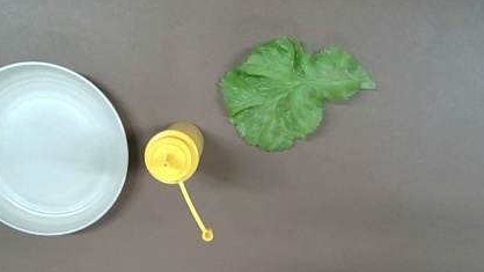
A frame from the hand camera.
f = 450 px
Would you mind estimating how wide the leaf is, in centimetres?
My estimate is 14.3 cm.
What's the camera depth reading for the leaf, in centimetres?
50.7 cm.
